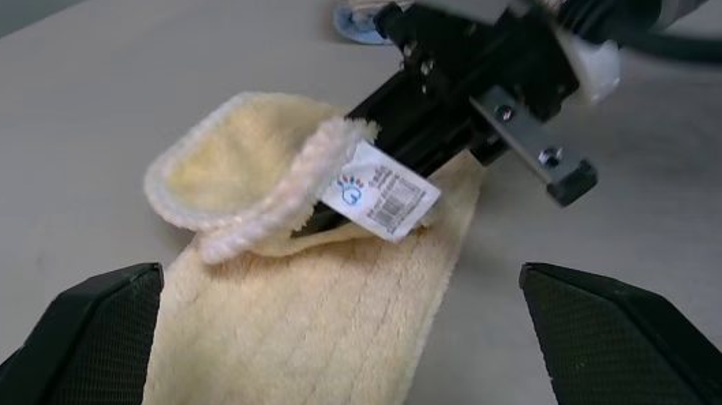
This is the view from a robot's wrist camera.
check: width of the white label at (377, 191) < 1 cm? no
